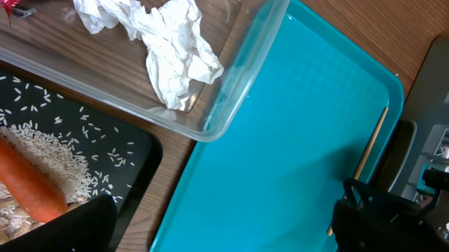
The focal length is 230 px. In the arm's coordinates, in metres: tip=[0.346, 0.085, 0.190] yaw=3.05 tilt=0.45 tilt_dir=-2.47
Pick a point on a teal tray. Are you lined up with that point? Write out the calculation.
Teal tray: pixel (259, 191)
Going straight down, the gripper lands at: (171, 130)
Error right in the picture ≈ 0.123 m
Error up in the picture ≈ -0.097 m
Picture right, in the arm's axes = (cos(yaw), sin(yaw)) = (cos(3.05), sin(3.05)) = (-0.996, 0.091)
Picture up, in the arm's axes = (-sin(yaw), cos(yaw)) = (-0.091, -0.996)
Move = error right × picture right + error up × picture up = 0.123 × (-0.996, 0.091) + (-0.097) × (-0.091, -0.996) = (-0.114, 0.108) m
Goal = tip + move = (0.346, 0.085) + (-0.114, 0.108) = (0.232, 0.193) m
Length of the move = √((-0.114)² + 0.108²) = 0.157 m
Lined up (within 0.02 m)? 0.157 ≥ 0.02, so no
